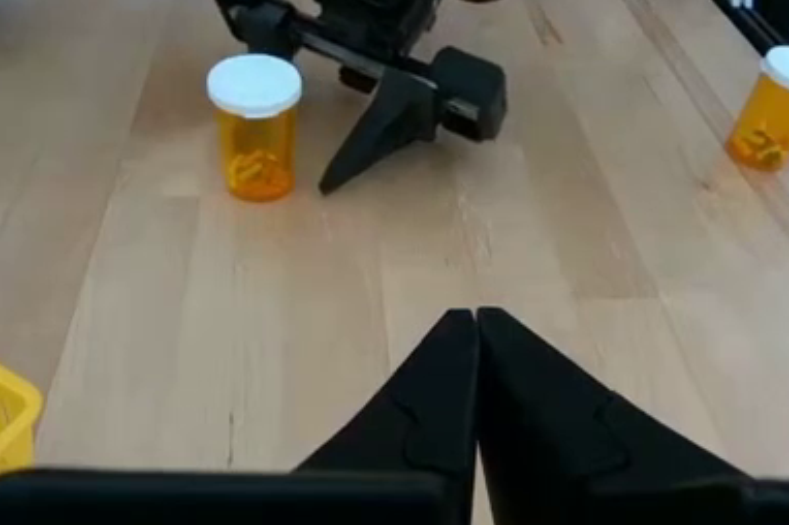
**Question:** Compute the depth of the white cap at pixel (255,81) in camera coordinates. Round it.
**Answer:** 32 centimeters

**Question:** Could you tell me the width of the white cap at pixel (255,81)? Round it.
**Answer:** 4 centimeters

